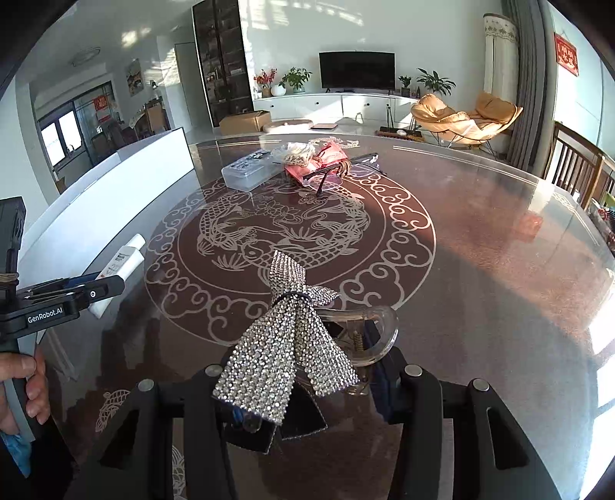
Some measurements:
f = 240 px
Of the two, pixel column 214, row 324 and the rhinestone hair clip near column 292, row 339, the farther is pixel column 214, row 324.
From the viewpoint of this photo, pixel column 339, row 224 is 250 mm away.
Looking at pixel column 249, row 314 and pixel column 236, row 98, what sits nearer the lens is pixel column 249, row 314.
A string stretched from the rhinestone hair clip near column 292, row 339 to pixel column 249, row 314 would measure 108 mm.
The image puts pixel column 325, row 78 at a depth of 2176 mm.
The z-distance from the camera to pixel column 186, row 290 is 202 mm.
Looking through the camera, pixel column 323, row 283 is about 196 mm away.
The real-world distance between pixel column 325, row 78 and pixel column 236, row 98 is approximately 1276 mm.
